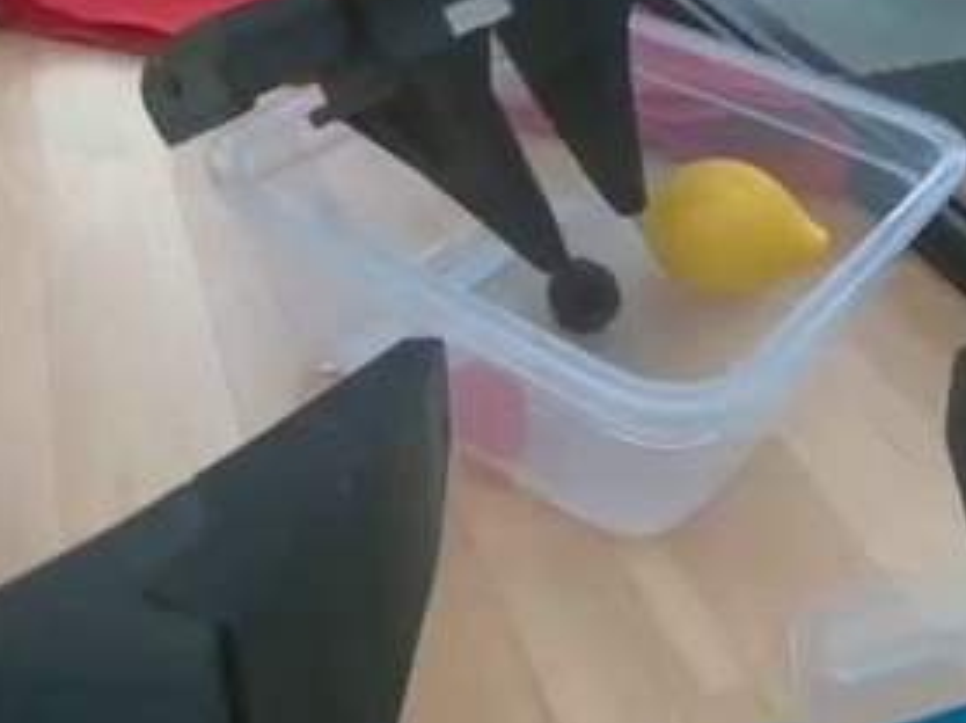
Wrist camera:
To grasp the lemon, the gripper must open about 5 centimetres.
